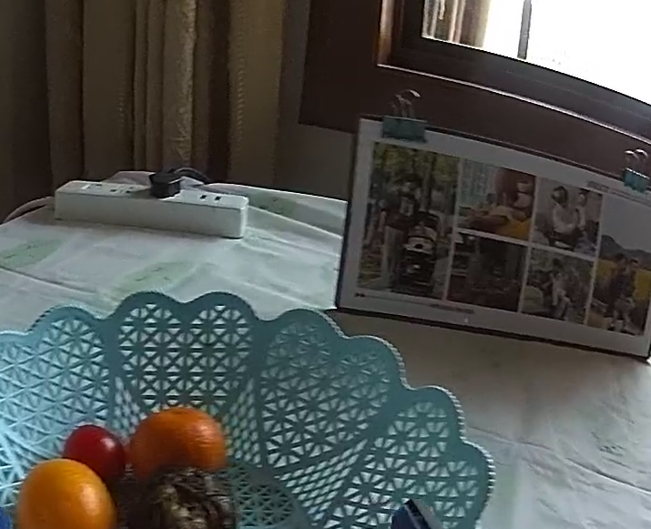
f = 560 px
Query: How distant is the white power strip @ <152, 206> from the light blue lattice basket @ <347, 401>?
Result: 12.7 inches
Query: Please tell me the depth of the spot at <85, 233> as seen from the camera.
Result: 18.5 inches
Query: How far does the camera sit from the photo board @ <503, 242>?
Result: 16.4 inches
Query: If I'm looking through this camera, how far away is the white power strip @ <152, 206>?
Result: 19.7 inches
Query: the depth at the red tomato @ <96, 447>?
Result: 8.0 inches
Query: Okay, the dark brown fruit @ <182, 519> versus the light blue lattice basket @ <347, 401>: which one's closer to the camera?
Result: The dark brown fruit
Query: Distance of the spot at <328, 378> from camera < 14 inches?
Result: Yes
